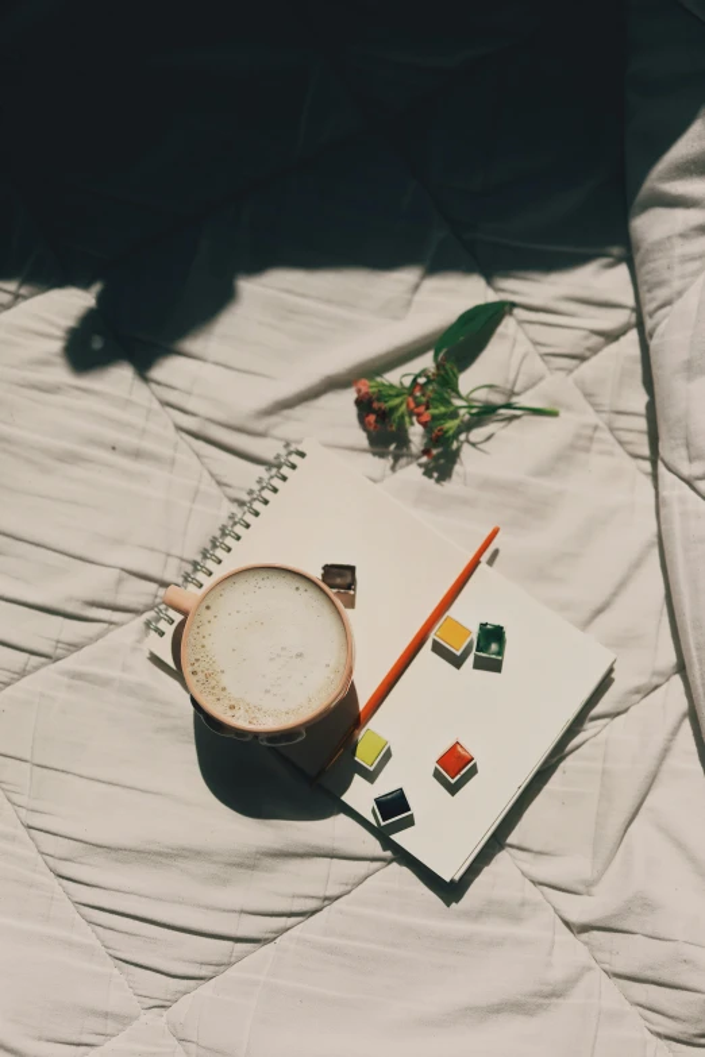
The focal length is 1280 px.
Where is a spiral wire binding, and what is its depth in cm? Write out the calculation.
Location: (232, 529)
Edges: (151, 631), (297, 447)
Span in the image = √((297 - 151)² + (631 - 447)²) = 235 px
True span ≈ 12.6 cm
Depth = focal length · true span / span in the image = 1280 · 12.6 / 235 = 68.6 cm
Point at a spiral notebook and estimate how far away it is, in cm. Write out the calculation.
Location: (382, 627)
Edges: (261, 477), (520, 789)
Span in the image = √((520 - 261)² + (789 - 477)²) = 405 px
True span ≈ 21.2 cm
Depth = focal length · true span / span in the image = 1280 · 21.2 / 405 = 67.0 cm
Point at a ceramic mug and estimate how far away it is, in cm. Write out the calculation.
Location: (226, 721)
Edges: (174, 585), (311, 724)
Span in the image = √((311 - 174)² + (724 - 585)²) = 195 px
True span ≈ 9.2 cm
Depth = focal length · true span / span in the image = 1280 · 9.2 / 195 = 60.4 cm
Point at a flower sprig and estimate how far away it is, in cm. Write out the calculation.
Location: (440, 393)
Edges: (376, 434), (508, 307)
Span in the image = √((508 - 376)² + (434 - 307)²) = 183 px
True span ≈ 10.0 cm
Depth = focal length · true span / span in the image = 1280 · 10.0 / 183 = 69.9 cm
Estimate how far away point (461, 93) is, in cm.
72.0
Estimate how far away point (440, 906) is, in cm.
66.2
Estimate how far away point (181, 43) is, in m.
0.722
